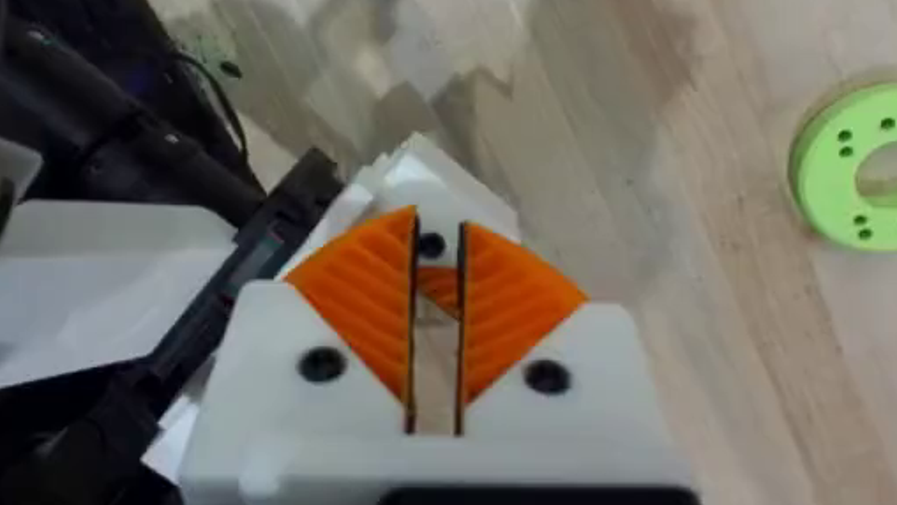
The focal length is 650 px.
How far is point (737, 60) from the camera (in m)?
0.340
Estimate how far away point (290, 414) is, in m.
0.110
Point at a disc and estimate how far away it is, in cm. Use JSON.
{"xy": [880, 209], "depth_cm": 33.6}
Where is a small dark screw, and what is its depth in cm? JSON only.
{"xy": [324, 361], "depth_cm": 12.5}
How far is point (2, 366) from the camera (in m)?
0.171
